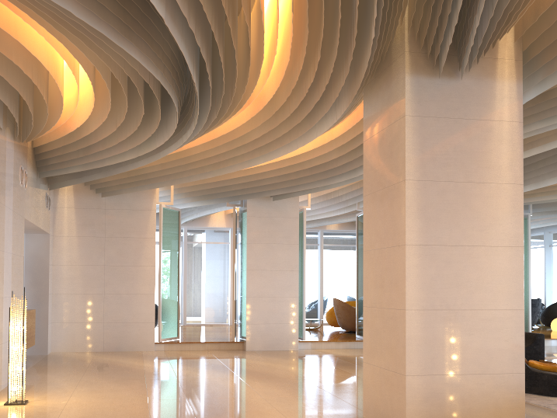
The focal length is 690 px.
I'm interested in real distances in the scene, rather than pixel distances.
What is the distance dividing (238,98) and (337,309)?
37.0 ft

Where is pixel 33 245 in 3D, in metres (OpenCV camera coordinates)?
(-5.27, 0.80, 14.75)

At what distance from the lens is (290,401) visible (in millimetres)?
8701

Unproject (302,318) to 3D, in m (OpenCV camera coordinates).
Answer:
(0.58, 2.64, 16.51)

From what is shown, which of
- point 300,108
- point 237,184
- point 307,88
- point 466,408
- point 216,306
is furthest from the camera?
point 216,306

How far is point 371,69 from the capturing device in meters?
7.22

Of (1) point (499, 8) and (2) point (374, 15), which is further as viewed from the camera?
(1) point (499, 8)

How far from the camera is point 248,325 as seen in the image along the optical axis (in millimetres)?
15805

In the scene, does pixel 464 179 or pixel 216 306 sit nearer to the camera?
pixel 464 179

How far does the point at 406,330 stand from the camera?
6.52 m

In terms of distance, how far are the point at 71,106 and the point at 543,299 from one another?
1969cm

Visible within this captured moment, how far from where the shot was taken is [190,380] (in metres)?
10.6

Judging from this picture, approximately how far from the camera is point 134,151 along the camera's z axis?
10964 millimetres

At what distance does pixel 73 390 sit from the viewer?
949 centimetres

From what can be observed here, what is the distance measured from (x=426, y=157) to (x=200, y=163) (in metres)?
6.58

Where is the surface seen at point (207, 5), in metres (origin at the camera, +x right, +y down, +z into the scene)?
(-0.58, -1.66, 5.80)

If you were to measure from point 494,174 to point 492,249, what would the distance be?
747 mm

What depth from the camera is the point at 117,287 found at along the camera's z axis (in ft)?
51.1

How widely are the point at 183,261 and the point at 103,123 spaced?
12.7m

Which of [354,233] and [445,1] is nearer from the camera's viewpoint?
[445,1]

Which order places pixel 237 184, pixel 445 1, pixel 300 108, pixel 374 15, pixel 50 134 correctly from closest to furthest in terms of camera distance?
pixel 374 15
pixel 445 1
pixel 300 108
pixel 50 134
pixel 237 184

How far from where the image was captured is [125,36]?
6002 millimetres

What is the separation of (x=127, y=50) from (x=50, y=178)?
8746 mm
